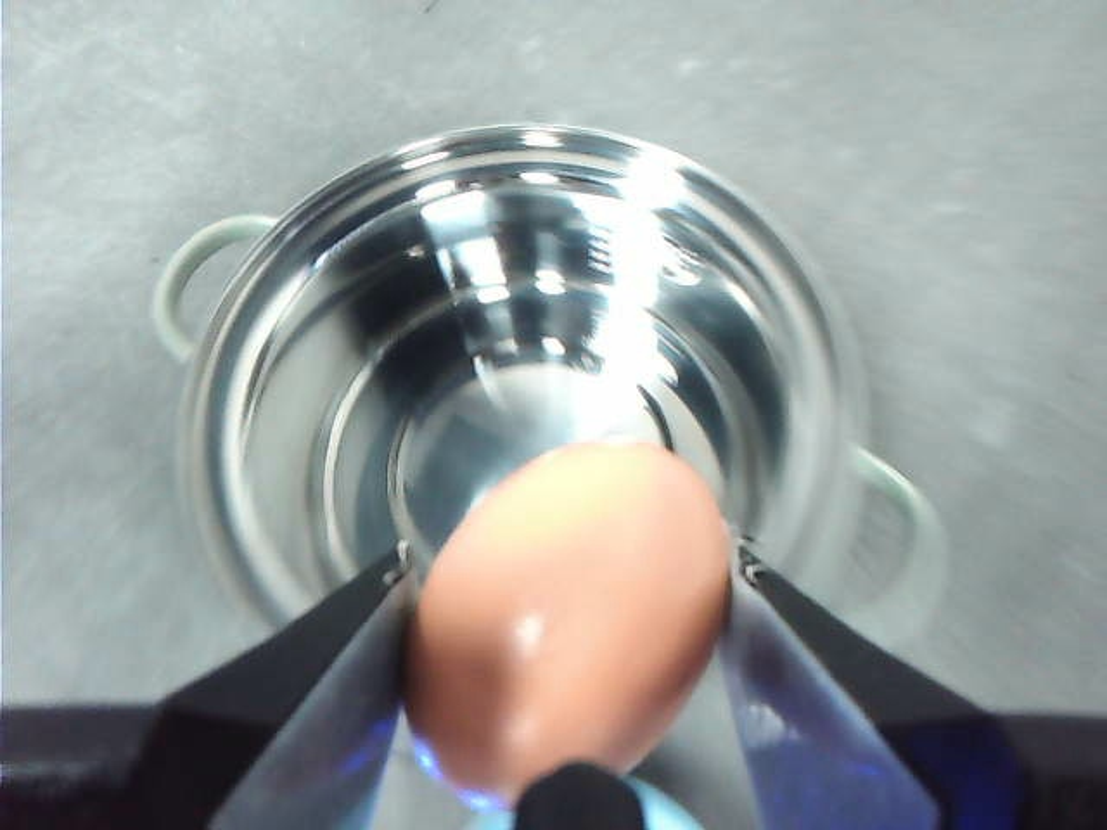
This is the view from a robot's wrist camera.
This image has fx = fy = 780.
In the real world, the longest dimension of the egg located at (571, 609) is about 5.7 cm.
